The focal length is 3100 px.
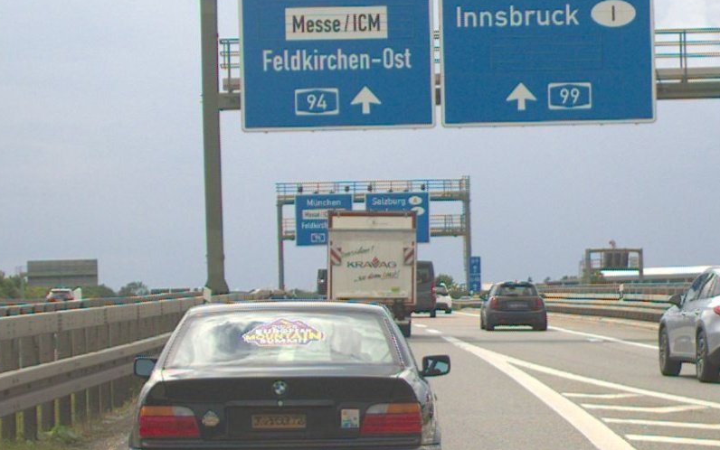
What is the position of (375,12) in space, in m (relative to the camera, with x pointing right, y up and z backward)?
(0.40, 5.20, -76.34)

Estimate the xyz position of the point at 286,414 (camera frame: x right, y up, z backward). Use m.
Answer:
(-0.36, -0.91, -15.01)

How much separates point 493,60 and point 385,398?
6172cm

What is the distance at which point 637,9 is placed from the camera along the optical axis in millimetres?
76471

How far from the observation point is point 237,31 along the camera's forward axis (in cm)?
7659

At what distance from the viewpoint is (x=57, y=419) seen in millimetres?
27636

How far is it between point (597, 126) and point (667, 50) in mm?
2548

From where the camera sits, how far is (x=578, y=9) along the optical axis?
251ft

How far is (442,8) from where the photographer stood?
76.4m

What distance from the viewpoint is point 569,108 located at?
7637 cm

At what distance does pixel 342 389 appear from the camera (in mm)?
14973

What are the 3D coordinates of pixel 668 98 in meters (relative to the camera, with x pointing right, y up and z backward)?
(7.63, 3.10, -76.39)

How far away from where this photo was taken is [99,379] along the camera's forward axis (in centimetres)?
2791

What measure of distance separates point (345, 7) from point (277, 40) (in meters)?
1.84

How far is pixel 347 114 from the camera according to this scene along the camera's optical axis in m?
76.3
